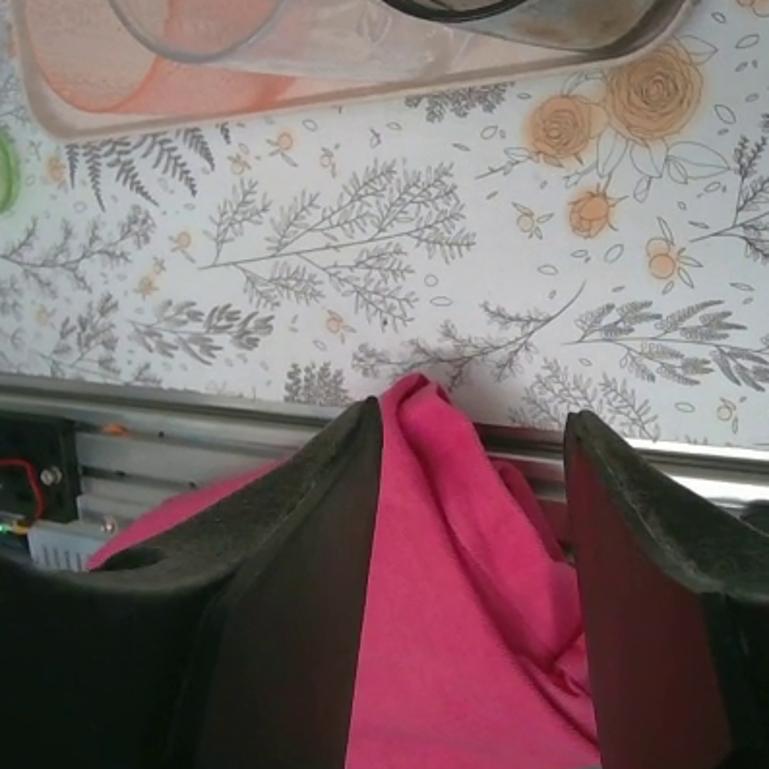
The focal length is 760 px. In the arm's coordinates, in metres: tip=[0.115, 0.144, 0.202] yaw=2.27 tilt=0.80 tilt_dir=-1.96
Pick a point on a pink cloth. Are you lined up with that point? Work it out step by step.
Pink cloth: at (473, 702)
Where the gripper would land if lowered vertically: (673, 298)
Error right in the image: about -0.066 m
Error up in the image: about -0.177 m
Image right, in the arm's axes = (cos(yaw), sin(yaw)) = (cos(2.27), sin(2.27)) = (-0.644, 0.765)
Image up, in the arm's axes = (-sin(yaw), cos(yaw)) = (-0.765, -0.644)
Move = error right * image right + error up * image up = -0.066 * (-0.644, 0.765) + (-0.177) * (-0.765, -0.644) = (0.178, 0.063) m
Target = tip + move = (0.115, 0.144) + (0.178, 0.063) = (0.293, 0.207) m
Distance to move = sqrt(0.178^2 + 0.063^2) = 0.189 m
Lined up (within 0.02 m)? 0.189 >= 0.02, so no
